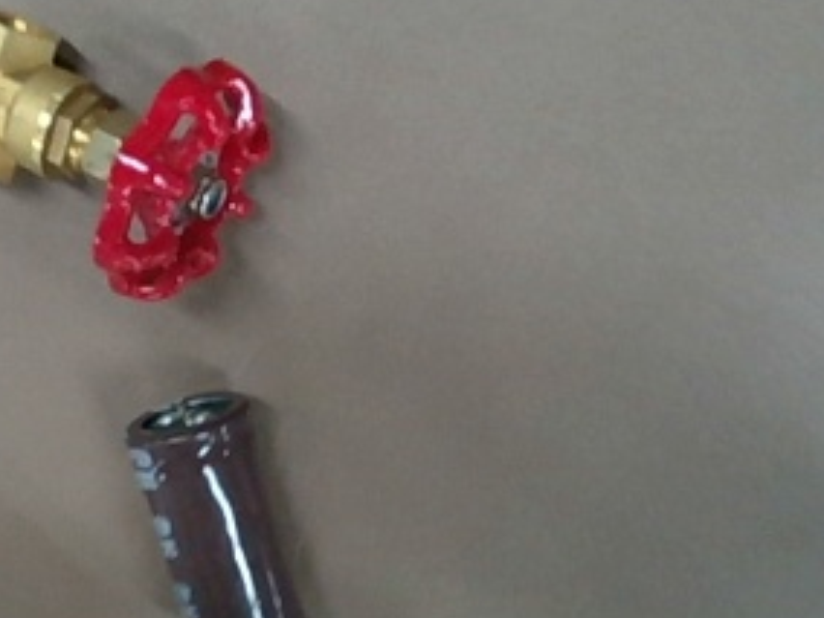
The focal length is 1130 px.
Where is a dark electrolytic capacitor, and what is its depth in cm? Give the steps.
Location: (192, 448)
Edge pixels: (162, 553), (272, 525)
Span in pixels = sqrt((272 - 162)**2 + (553 - 525)**2) = 114 px
Actual span ~ 2.6 cm
Depth = focal length * actual span / span in pixels = 1130 * 2.6 / 114 = 25.8 cm
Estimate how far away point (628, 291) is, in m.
0.254
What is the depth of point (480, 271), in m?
0.257
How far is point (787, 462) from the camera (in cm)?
25.8
